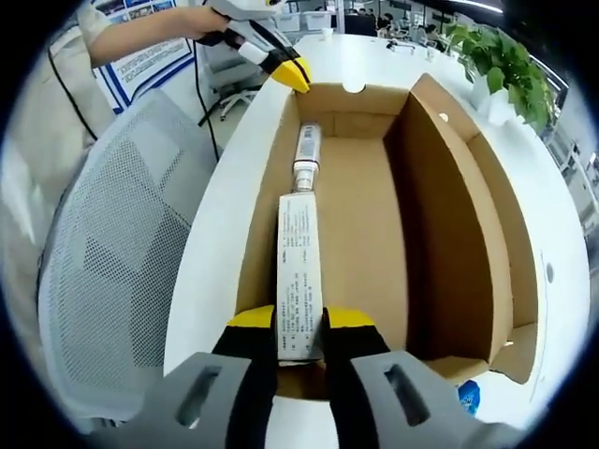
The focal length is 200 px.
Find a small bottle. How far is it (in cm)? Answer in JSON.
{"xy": [306, 163], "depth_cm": 21.2}
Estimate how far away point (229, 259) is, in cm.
19.8
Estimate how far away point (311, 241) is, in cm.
12.7
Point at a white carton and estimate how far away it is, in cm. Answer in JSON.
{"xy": [298, 252], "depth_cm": 12.3}
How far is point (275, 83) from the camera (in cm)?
40.9
